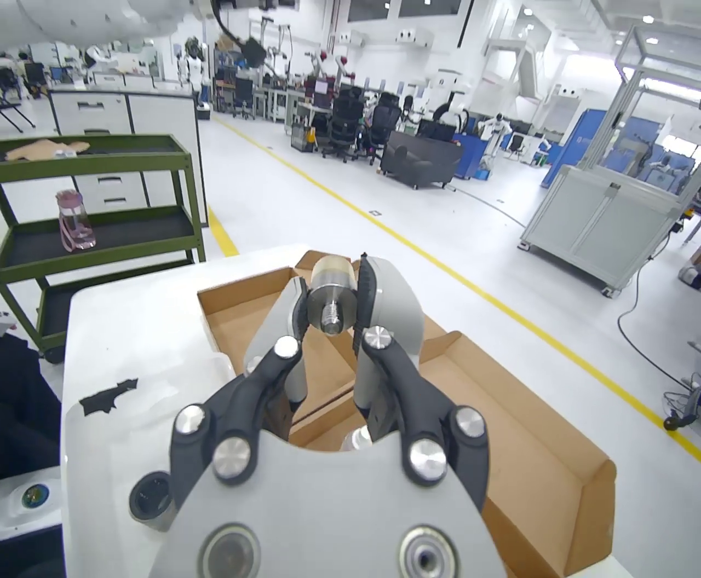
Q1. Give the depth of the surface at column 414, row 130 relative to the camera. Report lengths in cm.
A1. 350

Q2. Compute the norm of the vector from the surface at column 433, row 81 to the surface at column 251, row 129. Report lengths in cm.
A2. 329

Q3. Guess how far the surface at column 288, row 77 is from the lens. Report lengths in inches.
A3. 195

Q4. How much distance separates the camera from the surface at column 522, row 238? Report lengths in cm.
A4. 243

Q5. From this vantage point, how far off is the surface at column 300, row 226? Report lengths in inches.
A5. 84

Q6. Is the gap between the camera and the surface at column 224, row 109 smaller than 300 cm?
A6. no

